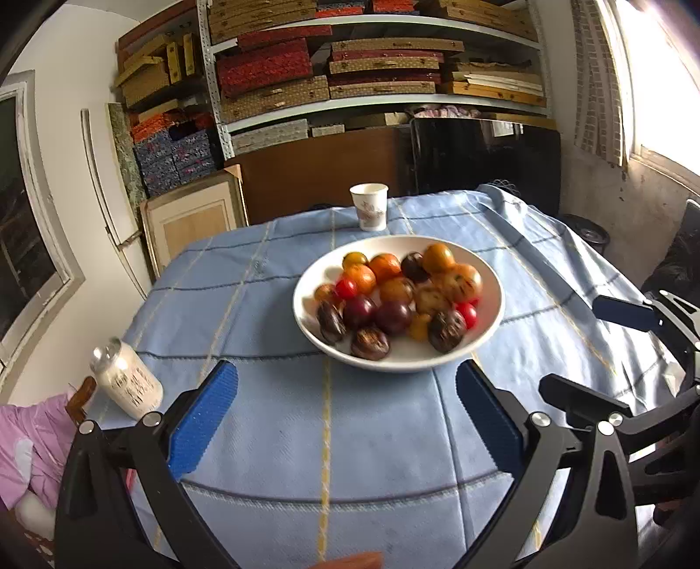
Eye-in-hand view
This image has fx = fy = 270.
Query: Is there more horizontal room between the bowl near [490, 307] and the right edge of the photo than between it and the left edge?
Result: no
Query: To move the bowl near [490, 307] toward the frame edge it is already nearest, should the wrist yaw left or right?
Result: left
